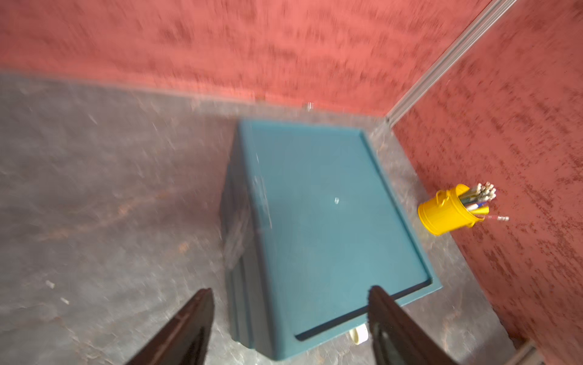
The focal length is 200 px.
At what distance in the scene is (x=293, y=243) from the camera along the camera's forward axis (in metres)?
0.18

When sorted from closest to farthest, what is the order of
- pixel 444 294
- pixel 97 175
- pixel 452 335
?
pixel 97 175, pixel 452 335, pixel 444 294

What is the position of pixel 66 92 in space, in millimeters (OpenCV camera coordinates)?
(-432, -162, 397)

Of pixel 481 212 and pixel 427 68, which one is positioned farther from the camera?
pixel 427 68

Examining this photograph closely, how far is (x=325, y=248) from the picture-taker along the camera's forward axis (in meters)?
0.19

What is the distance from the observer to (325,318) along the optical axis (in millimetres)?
158

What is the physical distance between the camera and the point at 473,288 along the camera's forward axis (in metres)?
0.55

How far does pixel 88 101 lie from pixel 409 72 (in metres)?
0.88

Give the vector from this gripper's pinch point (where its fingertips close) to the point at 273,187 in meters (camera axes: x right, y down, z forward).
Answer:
(-0.015, -0.045, 0.099)

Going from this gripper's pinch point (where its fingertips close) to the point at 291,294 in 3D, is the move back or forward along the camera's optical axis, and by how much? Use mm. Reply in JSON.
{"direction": "forward", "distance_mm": 61}

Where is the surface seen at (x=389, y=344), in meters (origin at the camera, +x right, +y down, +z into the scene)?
(0.038, 0.058, 0.077)

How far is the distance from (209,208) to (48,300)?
0.23 m

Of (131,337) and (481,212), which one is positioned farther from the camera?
(481,212)

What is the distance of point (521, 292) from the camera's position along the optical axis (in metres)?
0.54

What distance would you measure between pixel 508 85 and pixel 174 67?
0.86 m

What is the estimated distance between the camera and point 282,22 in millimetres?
459

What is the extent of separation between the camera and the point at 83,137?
369 mm

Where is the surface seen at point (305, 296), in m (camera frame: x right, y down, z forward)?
(0.012, 0.084, 0.160)

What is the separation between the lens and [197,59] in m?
0.48

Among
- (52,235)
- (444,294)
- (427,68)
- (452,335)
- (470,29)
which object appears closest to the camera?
(52,235)

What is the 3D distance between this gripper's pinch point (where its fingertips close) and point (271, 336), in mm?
72

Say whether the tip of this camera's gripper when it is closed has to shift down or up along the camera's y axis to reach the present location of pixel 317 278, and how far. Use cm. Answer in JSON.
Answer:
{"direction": "down", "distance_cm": 2.5}

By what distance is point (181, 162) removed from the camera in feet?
1.36

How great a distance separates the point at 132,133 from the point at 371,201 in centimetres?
45.4

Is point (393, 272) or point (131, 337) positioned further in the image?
point (131, 337)

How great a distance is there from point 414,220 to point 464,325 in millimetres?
242

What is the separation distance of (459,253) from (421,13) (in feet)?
2.04
